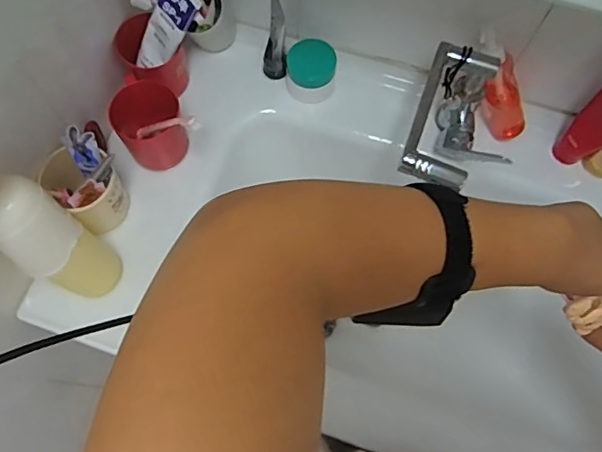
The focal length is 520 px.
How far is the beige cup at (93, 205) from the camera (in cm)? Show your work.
Edges: (50, 155), (124, 220)
Actual size ~ 12.4 cm
Apparent size = sqrt((124 - 50)**2 + (220 - 155)**2) = 98 px
Distance = focal length * actual size / apparent size = 520 * 12.4 / 98 = 65.8 cm
